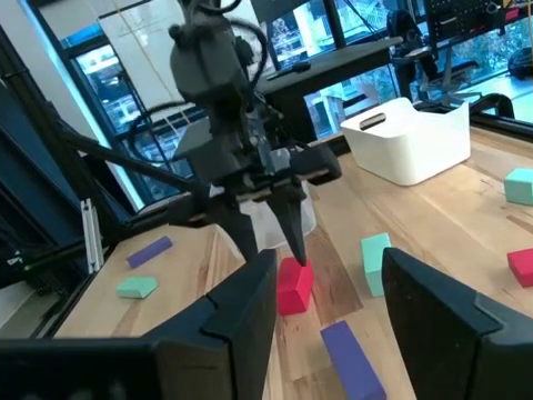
Query: which direction does the purple-blue block at pixel x=355, y=372 need to go to line up with the gripper, right or left as seen in the picture?
Result: Left.
Query: If the goal is alignment with the teal block at pixel x=373, y=243, is the correct sideways move for the gripper right or left?
Result: Right.
Query: If you start at the teal block at pixel x=373, y=243 and move toward the purple-blue block at pixel x=355, y=372 in the picture, do you go down or up?
Result: Down.
Query: Does pushing the gripper 11 cm ahead make its fingertips overshoot the teal block at pixel x=373, y=243? Answer yes or no.
Result: No.
Query: Moving 5.5 cm along the pointing direction, do the gripper's fingertips overshoot the purple-blue block at pixel x=355, y=372? Answer yes or no.
Result: No.
